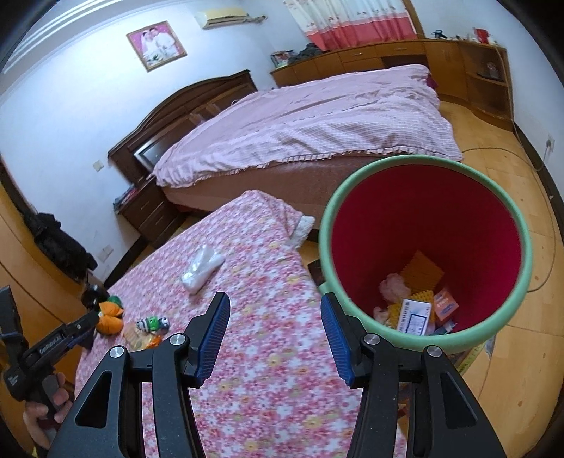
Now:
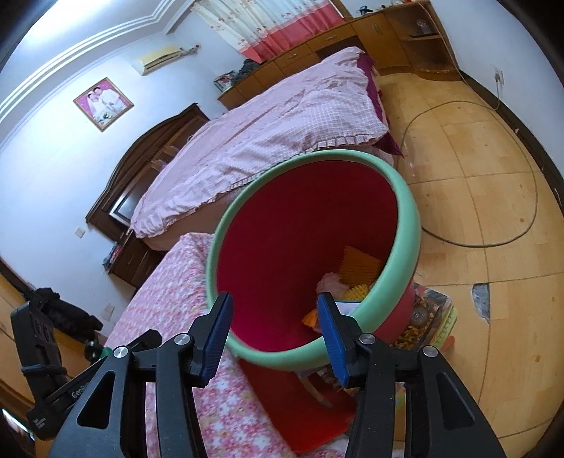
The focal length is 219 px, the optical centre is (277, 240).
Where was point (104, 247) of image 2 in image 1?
[119, 186]
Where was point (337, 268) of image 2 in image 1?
[400, 270]
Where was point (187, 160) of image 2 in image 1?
[229, 122]
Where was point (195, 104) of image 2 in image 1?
[247, 71]
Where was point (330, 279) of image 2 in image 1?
[396, 280]
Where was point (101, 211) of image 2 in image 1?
[126, 150]
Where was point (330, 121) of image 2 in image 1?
[415, 130]
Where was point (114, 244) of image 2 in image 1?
[130, 185]
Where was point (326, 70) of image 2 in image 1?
[399, 80]
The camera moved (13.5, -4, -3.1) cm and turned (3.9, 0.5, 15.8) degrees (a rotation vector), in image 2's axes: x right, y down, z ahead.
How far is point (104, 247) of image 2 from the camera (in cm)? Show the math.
Match in image 1: (119, 186)
Lens distortion: too large to triangulate
Depth by eye ≈ 165.9 cm
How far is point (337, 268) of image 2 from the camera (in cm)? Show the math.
Match in image 1: (400, 270)
Lens distortion: too large to triangulate
Depth by eye ≈ 40.8 cm
